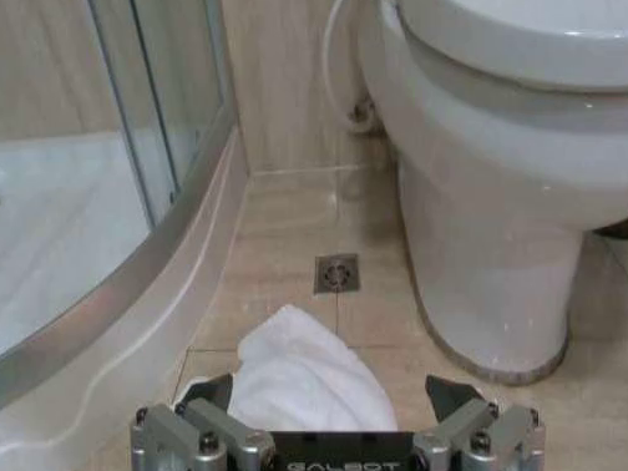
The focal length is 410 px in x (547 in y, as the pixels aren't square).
- Need the closer of the spot at 480,195 and the spot at 325,146 to the camera.
- the spot at 480,195
- How much farther into the scene does the spot at 227,75 lie than the spot at 18,375?
- 43.9 cm
- closer to camera: the spot at 282,54 or the spot at 212,354?
- the spot at 212,354
- I'd like the distance from the camera to the spot at 9,105.
- 104.6 cm
- How much is the distance from the spot at 480,195 to the spot at 9,105?
- 116.5 cm
- how far away is the spot at 325,146 from the spot at 212,354
- 48.7 cm
- Between the spot at 282,54 and the spot at 227,75, how far is it?
- 13.9 cm
